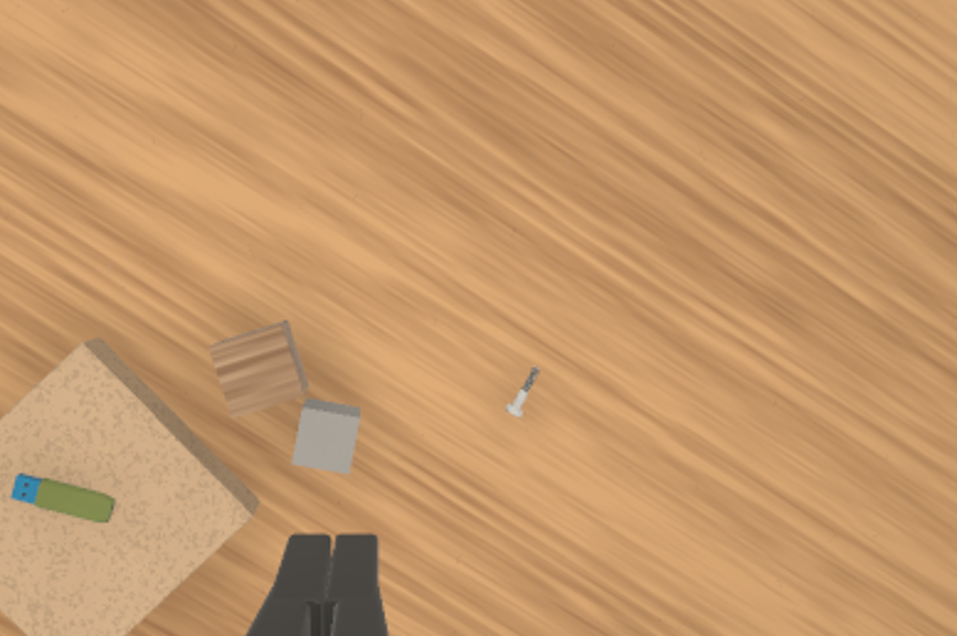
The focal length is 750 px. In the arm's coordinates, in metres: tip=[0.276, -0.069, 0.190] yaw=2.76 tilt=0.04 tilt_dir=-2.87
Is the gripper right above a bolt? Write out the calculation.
Bolt: at (521, 395)
Going straight down, the gripper lands at: (348, 394)
Offset right in the picture ≈ 0.093 m
Offset up in the picture ≈ 0.000 m
Picture right, in the arm's axes = (cos(yaw), sin(yaw)) = (cos(2.76), sin(2.76)) = (-0.928, 0.372)
Picture up, in the arm's axes = (-sin(yaw), cos(yaw)) = (-0.372, -0.928)
Move = offset right × picture right + offset up × picture up = 0.093 × (-0.928, 0.372) + 0.000 × (-0.372, -0.928) = (-0.086, 0.035) m
New position = tip + move = (0.276, -0.069) + (-0.086, 0.035) = (0.190, -0.034) m
Distance to move = √((-0.086)² + 0.035²) = 0.093 m
Lined up (within 0.02 m)? 0.093 ≥ 0.02, so no
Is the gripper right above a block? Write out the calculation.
Block: at (260, 368)
Going straight down, the gripper lands at: (348, 394)
Offset right in the picture ≈ -0.042 m
Offset up in the picture ≈ 0.019 m
Picture right, in the arm's axes = (cos(yaw), sin(yaw)) = (cos(2.76), sin(2.76)) = (-0.928, 0.372)
Picture up, in the arm's axes = (-sin(yaw), cos(yaw)) = (-0.372, -0.928)
Move = offset right × picture right + offset up × picture up = -0.042 × (-0.928, 0.372) + 0.019 × (-0.372, -0.928) = (0.032, -0.033) m
New position = tip + move = (0.276, -0.069) + (0.032, -0.033) = (0.308, -0.102) m
Distance to move = √(0.032² + (-0.033)²) = 0.046 m
Lined up (within 0.02 m)? 0.046 ≥ 0.02, so no
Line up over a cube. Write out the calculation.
Cube: at (326, 435)
Going straight down, the gripper lands at: (348, 394)
Offset right in the picture ≈ -0.011 m
Offset up in the picture ≈ -0.016 m
Picture right, in the arm's axes = (cos(yaw), sin(yaw)) = (cos(2.76), sin(2.76)) = (-0.928, 0.372)
Picture up, in the arm's axes = (-sin(yaw), cos(yaw)) = (-0.372, -0.928)
Move = offset right × picture right + offset up × picture up = -0.011 × (-0.928, 0.372) + (-0.016) × (-0.372, -0.928) = (0.016, 0.011) m
New position = tip + move = (0.276, -0.069) + (0.016, 0.011) = (0.292, -0.058) m
Distance to move = √(0.016² + 0.011²) = 0.019 m
Already lined up (within 0.02 m)? 0.019 < 0.02, so yes
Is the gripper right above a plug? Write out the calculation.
Plug: at (62, 499)
Going straight down, the gripper lands at: (348, 394)
Offset right in the picture ≈ -0.139 m
Offset up in the picture ≈ -0.045 m
Picture right, in the arm's axes = (cos(yaw), sin(yaw)) = (cos(2.76), sin(2.76)) = (-0.928, 0.372)
Picture up, in the arm's axes = (-sin(yaw), cos(yaw)) = (-0.372, -0.928)
Move = offset right × picture right + offset up × picture up = -0.139 × (-0.928, 0.372) + (-0.045) × (-0.372, -0.928) = (0.146, -0.010) m
New position = tip + move = (0.276, -0.069) + (0.146, -0.010) = (0.422, -0.079) m
Distance to move = √(0.146² + (-0.010)²) = 0.146 m
Lined up (within 0.02 m)? 0.146 ≥ 0.02, so no
